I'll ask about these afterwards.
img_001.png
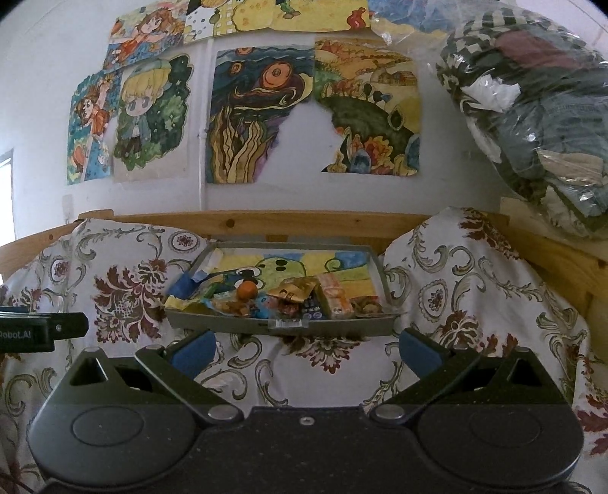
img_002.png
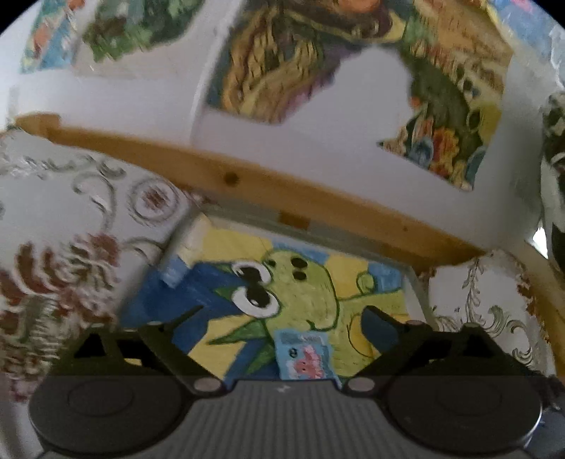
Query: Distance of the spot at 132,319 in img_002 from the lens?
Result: 193mm
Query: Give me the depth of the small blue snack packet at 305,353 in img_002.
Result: 250mm
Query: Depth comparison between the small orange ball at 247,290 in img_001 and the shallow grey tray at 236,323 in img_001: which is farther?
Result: the small orange ball
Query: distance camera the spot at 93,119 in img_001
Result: 623mm
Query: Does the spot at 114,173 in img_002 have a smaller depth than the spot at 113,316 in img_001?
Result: yes
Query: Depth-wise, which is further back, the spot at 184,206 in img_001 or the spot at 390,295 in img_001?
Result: the spot at 184,206 in img_001
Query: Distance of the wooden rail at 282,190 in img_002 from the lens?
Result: 374mm
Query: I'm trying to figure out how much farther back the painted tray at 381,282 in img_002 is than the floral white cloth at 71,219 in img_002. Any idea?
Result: 190mm
